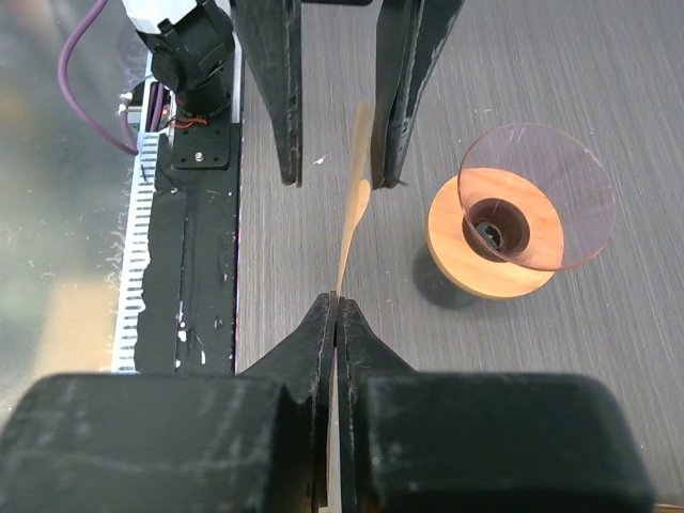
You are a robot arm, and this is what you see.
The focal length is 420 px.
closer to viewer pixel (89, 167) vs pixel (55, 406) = pixel (55, 406)
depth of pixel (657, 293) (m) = 0.499
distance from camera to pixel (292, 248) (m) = 0.493
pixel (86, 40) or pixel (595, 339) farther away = pixel (86, 40)
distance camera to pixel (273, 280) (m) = 0.480
